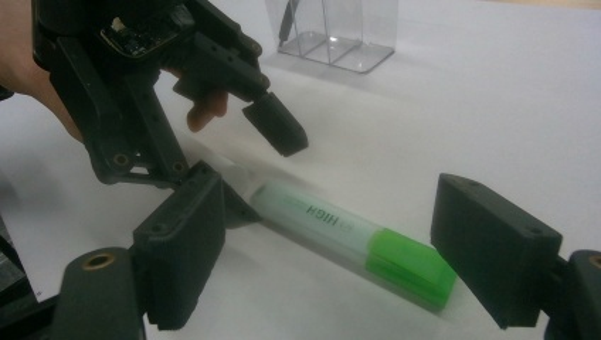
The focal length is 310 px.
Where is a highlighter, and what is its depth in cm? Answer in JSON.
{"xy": [340, 228], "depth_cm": 16.6}
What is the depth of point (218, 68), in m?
0.17
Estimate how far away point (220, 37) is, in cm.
17.8
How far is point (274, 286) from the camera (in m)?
0.17
